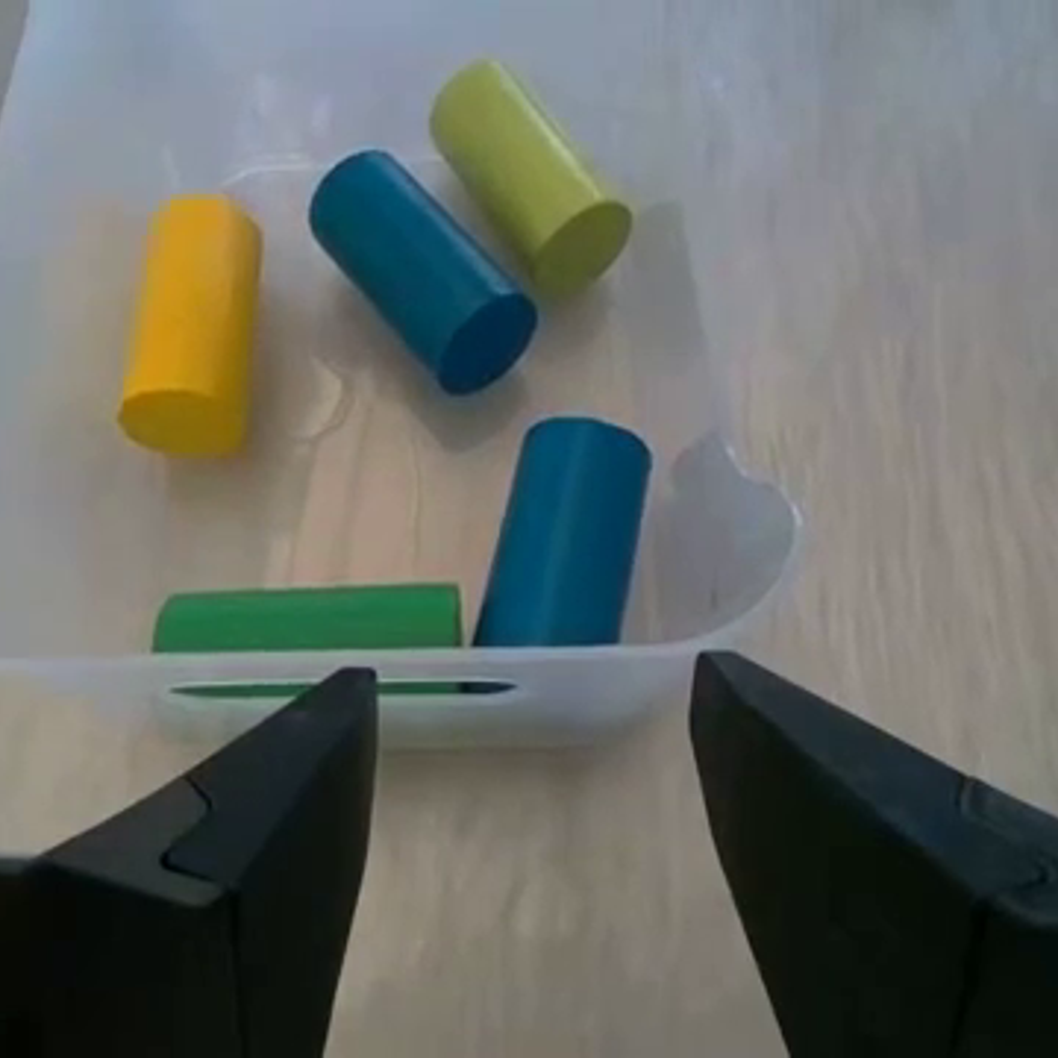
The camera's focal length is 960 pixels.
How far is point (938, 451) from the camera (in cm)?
22.7
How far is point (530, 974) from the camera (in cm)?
18.5
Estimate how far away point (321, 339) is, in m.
0.255
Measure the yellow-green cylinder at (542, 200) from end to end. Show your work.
Actual size ≈ 6.4 cm
Edge pixels: (447, 86), (601, 271)
Size in the image = √((601 - 447)² + (271 - 86)²) = 241 px
